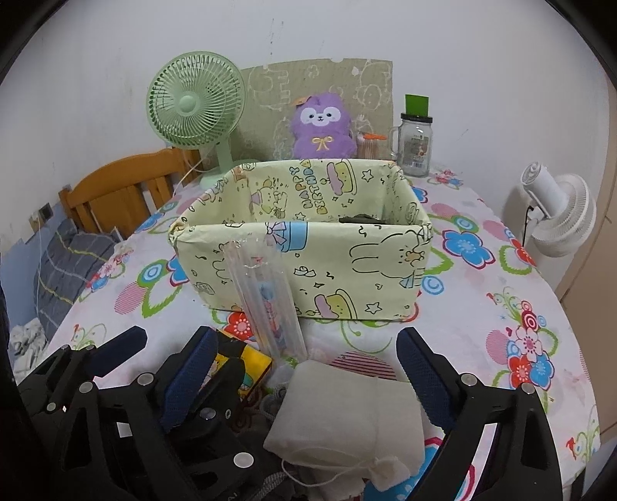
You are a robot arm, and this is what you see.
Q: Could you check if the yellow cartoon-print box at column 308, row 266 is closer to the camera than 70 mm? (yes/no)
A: no
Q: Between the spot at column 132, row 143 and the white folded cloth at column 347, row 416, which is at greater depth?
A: the spot at column 132, row 143
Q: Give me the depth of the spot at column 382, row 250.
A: 146 mm
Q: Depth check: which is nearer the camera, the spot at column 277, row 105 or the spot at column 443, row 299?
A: the spot at column 443, row 299
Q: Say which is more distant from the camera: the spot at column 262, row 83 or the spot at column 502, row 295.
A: the spot at column 262, row 83
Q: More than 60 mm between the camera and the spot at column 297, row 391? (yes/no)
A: yes
